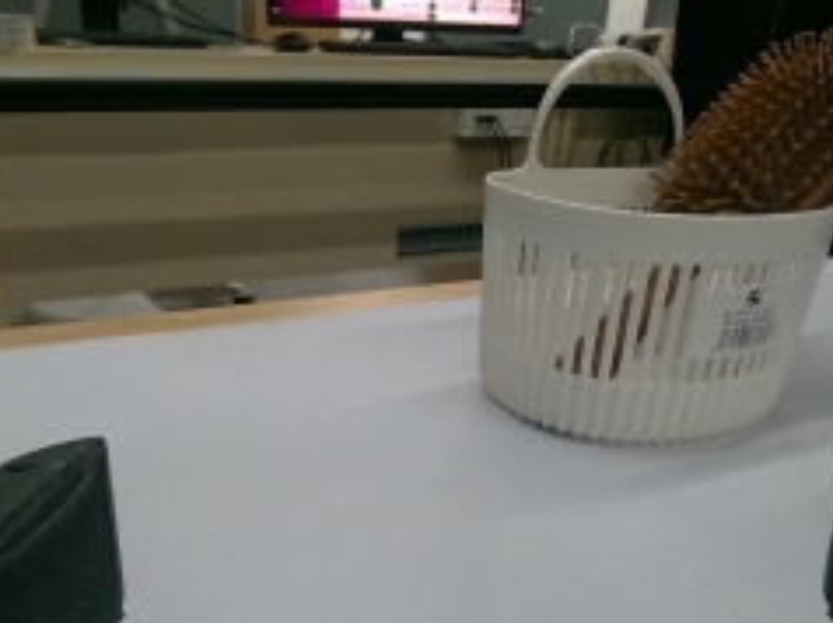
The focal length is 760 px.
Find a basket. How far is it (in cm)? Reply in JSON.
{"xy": [642, 306], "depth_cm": 30.0}
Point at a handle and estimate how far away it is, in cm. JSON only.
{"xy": [603, 54], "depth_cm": 35.4}
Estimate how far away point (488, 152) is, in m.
1.62
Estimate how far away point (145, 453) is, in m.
0.32
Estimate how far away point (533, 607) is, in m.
0.24
